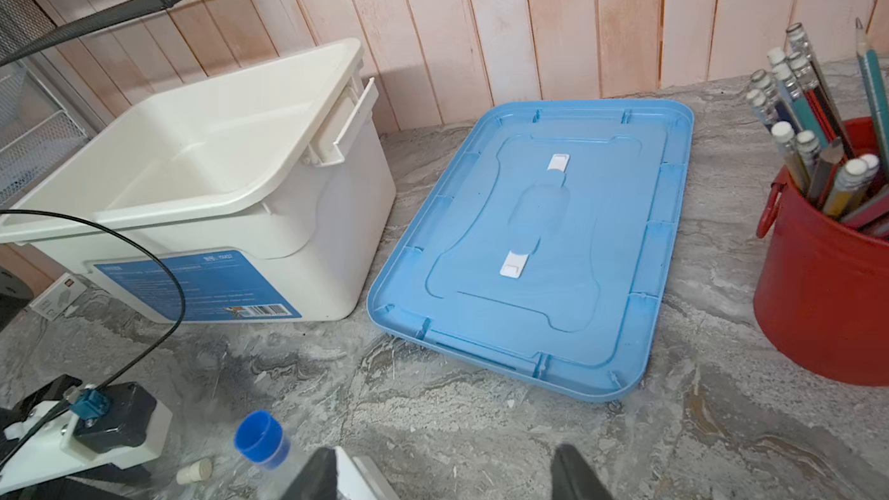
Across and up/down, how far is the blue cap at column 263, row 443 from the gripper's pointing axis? Left: 7 centimeters / down: 6 centimeters
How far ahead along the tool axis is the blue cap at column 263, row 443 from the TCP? 5 centimeters
